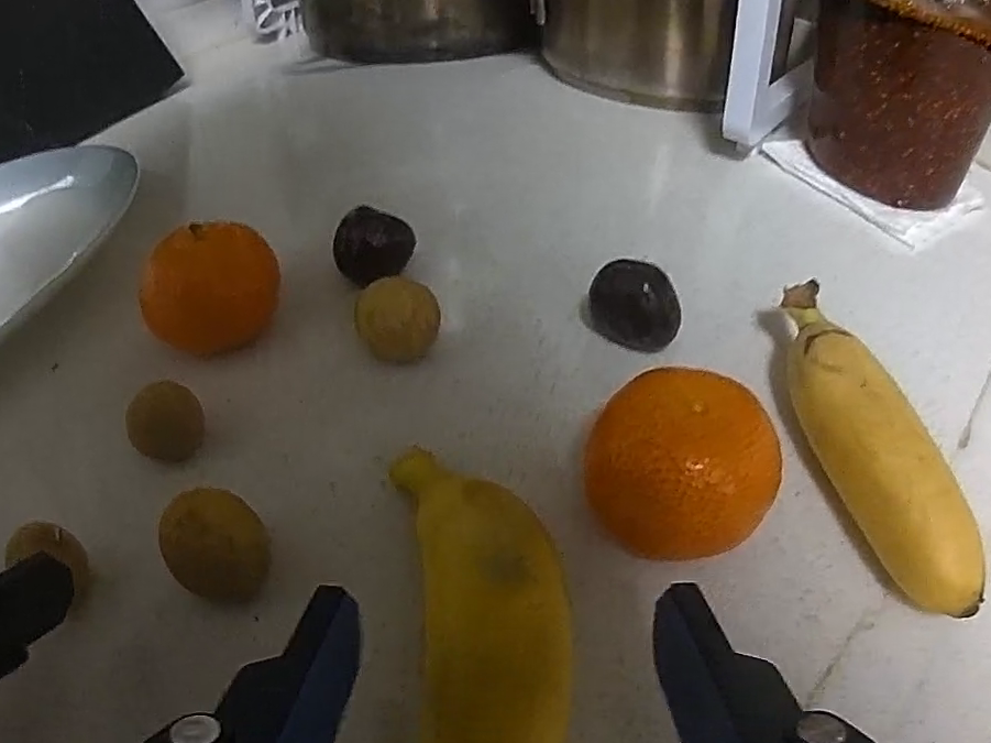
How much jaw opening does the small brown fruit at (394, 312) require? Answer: 0.026 meters
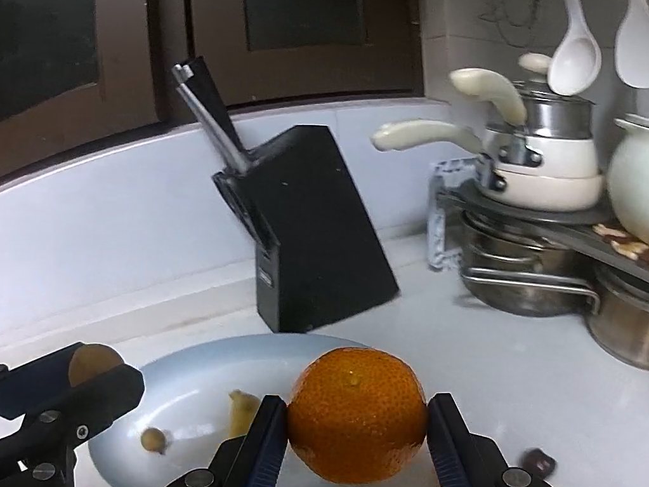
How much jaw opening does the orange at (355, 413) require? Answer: 0.042 meters
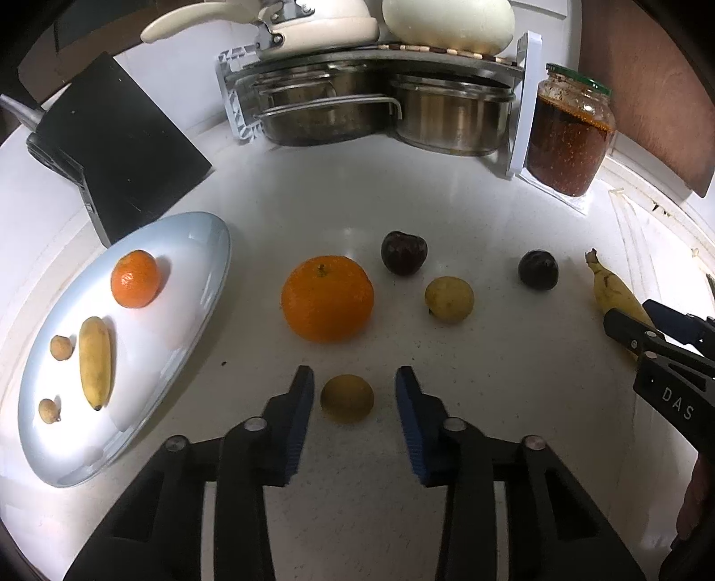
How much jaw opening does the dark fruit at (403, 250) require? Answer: 0.027 meters
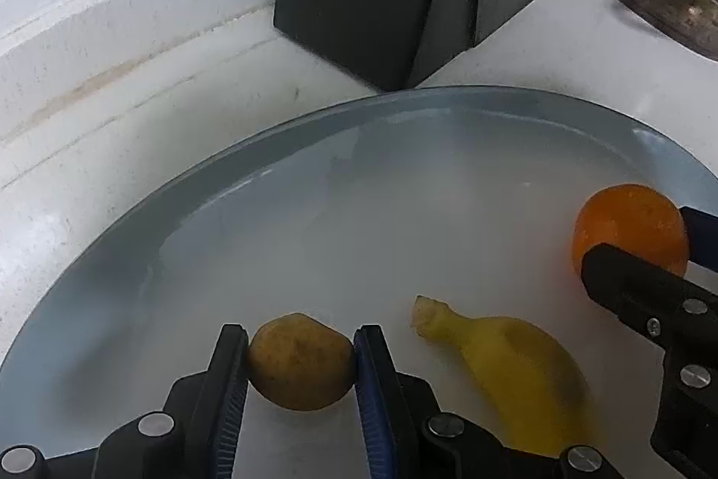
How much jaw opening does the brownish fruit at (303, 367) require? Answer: 0.027 meters
